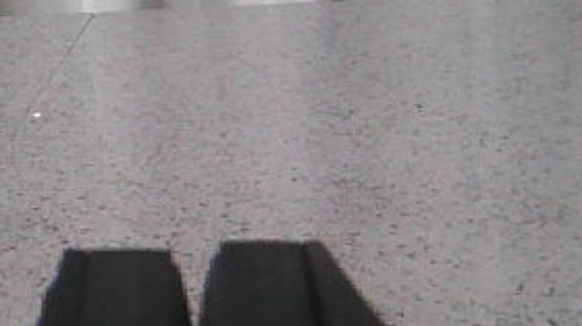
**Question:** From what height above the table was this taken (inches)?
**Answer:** 7.3 inches

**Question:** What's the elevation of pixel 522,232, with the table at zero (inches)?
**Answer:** 0.0 inches

